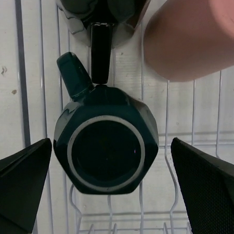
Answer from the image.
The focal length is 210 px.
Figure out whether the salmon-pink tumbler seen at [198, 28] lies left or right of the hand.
Should be right.
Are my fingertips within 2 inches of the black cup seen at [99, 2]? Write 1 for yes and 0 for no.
0
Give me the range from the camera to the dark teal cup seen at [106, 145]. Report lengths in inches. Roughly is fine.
5 inches or so.
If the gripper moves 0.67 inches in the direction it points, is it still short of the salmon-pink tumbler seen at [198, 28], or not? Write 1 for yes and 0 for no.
1
